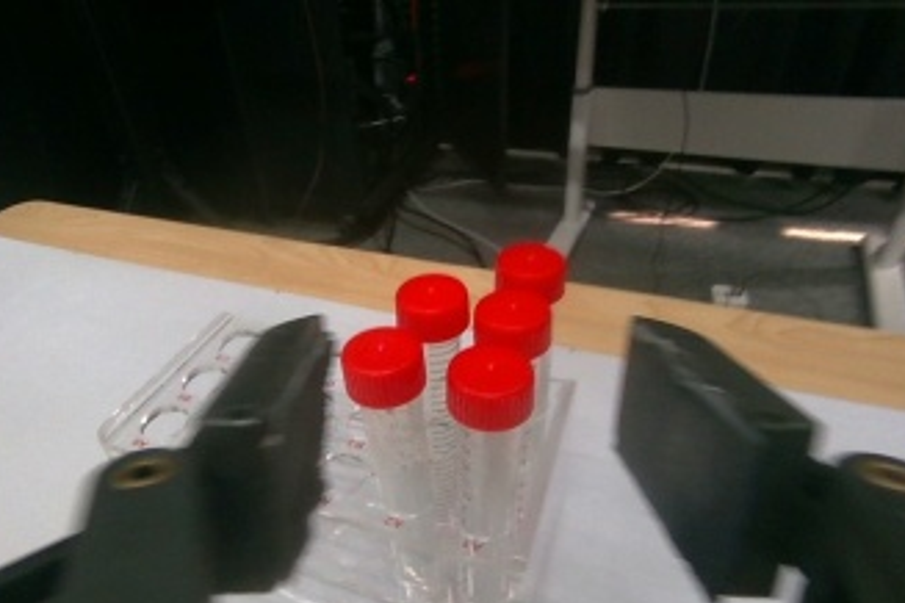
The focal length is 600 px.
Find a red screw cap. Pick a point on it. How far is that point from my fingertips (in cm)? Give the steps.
Where the fingertips would meet: at (461, 365), depth ~ 11.2 cm
Red screw cap: at (433, 294), depth ~ 16.8 cm
Ahead = object depth - fingertip depth = 16.8 - 11.2 = 5.6 cm
Right of the fingertips ~ -0.3 cm
Down from the fingertips ~ -1.6 cm
Distance = sqrt(ahead**2 + right**2 + down**2) = sqrt(5.6**2 + (-0.3)**2 + (-1.6)**2) = 5.8 cm
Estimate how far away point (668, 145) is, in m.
1.519
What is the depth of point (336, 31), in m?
1.429
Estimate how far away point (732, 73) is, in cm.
163.7
